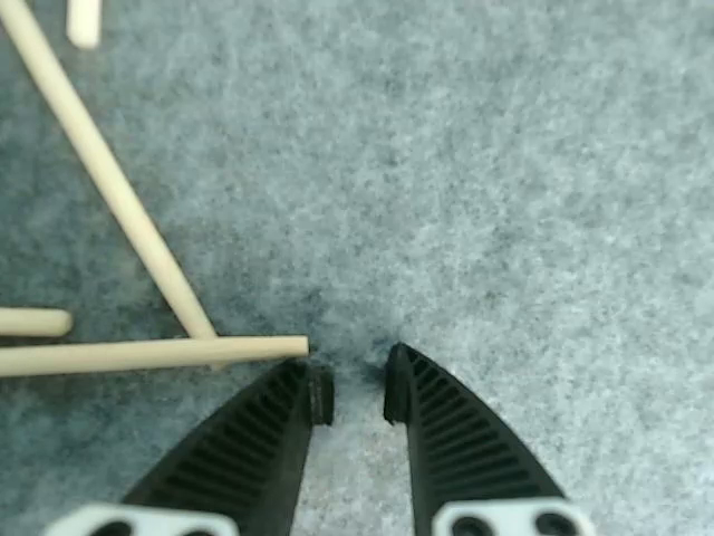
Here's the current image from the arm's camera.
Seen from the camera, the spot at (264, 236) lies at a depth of 4.4 inches.
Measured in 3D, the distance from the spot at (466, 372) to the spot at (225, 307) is 2.3 inches.
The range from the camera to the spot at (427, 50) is 4.4 inches.
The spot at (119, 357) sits 3.9 inches from the camera.
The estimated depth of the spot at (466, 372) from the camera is 4.7 inches.
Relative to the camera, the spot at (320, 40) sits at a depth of 4.3 inches.
